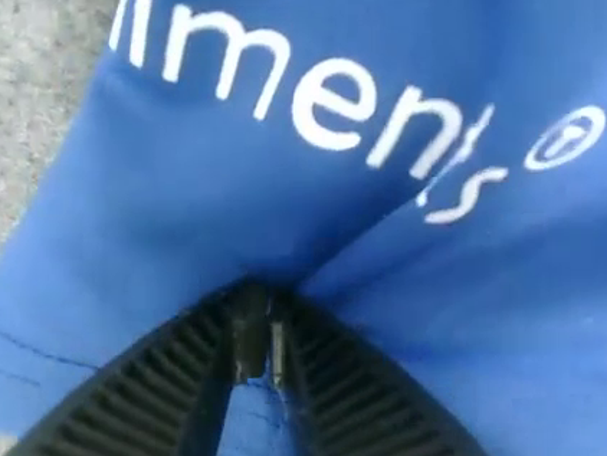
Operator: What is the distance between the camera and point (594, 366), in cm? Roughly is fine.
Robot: 15 centimetres.
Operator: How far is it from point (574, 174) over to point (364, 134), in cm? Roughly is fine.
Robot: 4 centimetres.
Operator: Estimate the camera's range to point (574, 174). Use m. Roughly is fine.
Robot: 0.13 metres.
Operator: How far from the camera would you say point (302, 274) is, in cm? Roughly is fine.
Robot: 15 centimetres.
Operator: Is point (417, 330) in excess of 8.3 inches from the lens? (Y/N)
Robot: N.
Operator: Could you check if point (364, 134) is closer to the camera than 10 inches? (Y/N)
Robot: Y.
